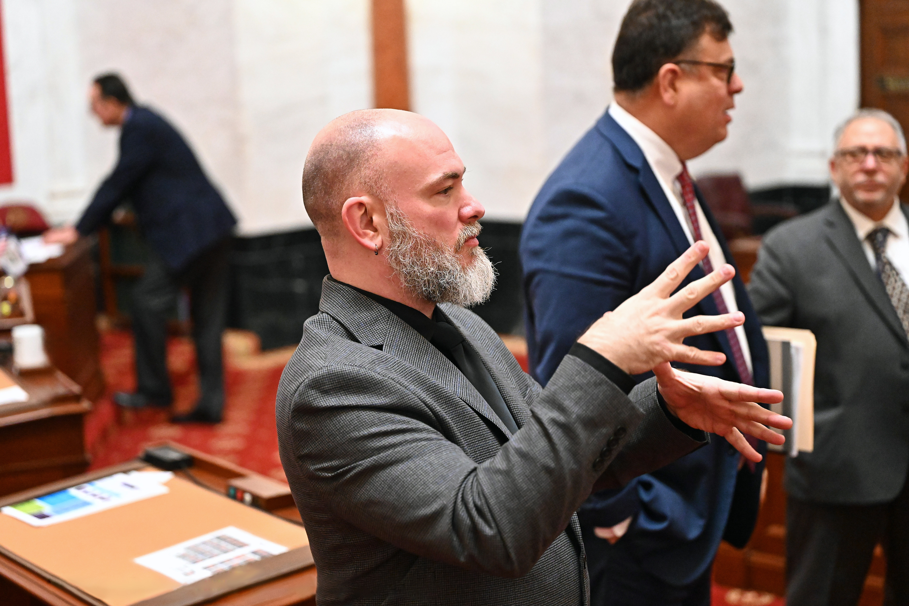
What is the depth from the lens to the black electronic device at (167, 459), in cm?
234.8
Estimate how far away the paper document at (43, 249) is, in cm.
544.9
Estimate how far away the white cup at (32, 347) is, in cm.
310.0
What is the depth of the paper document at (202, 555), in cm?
181.2
